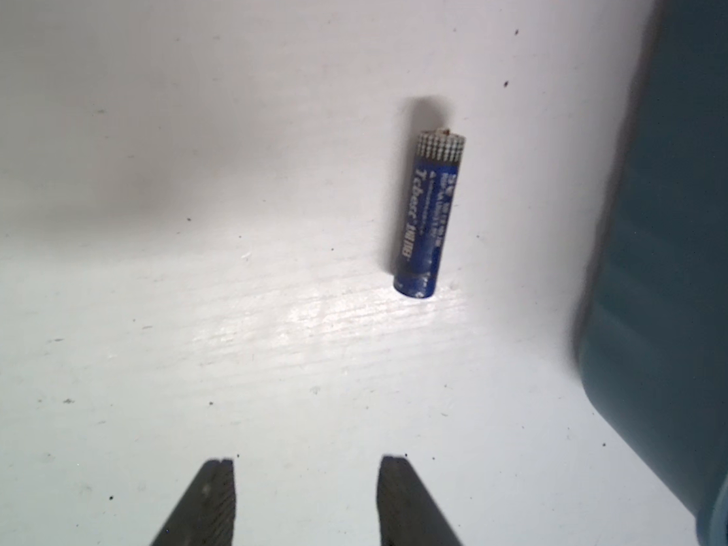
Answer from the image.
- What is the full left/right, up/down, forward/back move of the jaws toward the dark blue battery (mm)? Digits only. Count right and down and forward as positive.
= (34, -34, 53)
